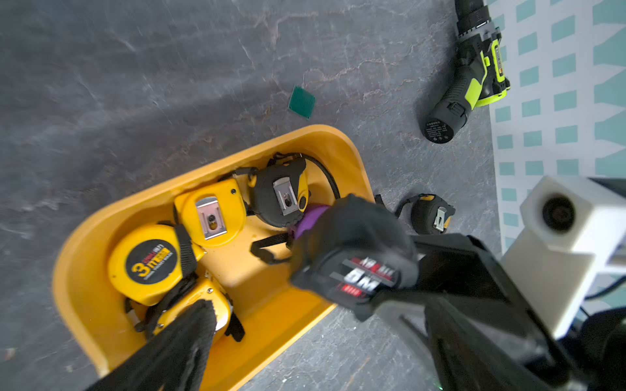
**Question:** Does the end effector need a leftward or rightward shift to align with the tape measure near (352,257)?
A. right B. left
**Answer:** A

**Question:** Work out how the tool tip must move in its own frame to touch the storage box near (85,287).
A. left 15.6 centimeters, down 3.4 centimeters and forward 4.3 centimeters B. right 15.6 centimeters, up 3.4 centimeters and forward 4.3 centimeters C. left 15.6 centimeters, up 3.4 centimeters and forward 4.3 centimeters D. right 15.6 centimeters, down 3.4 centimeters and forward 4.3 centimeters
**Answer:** A

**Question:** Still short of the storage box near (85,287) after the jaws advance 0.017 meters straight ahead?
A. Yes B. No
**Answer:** A

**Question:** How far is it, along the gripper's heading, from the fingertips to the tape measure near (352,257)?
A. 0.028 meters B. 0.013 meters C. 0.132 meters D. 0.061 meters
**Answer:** A

